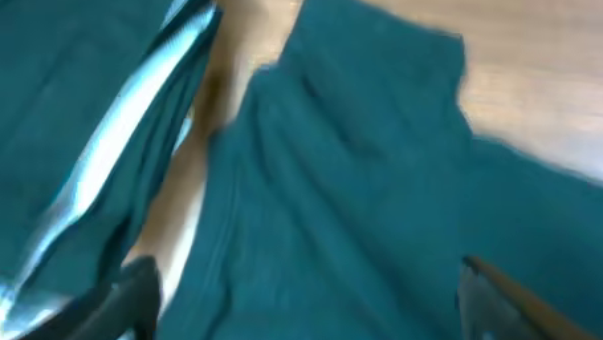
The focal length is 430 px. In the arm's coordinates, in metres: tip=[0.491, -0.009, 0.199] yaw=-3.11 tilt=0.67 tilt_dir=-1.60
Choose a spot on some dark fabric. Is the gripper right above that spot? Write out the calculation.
Dark fabric: pixel (362, 191)
Spot straight below the gripper: (297, 236)
Error right in the picture: about 0.046 m
Error up in the picture: about 0.032 m
Picture right, in the arm's axes = (cos(yaw), sin(yaw)) = (cos(-3.11), sin(-3.11)) = (-1.000, -0.032)
Picture up, in the arm's axes = (-sin(yaw), cos(yaw)) = (0.032, -1.000)
Move = error right * picture right + error up * picture up = 0.046 * (-1.000, -0.032) + 0.032 * (0.032, -1.000) = (-0.045, -0.033) m
Goal = tip + move = (0.491, -0.009) + (-0.045, -0.033) = (0.446, -0.042) m
Distance to move = sqrt((-0.045)^2 + (-0.033)^2) = 0.056 m
Lined up (within 0.02 m)? 0.056 >= 0.02, so no
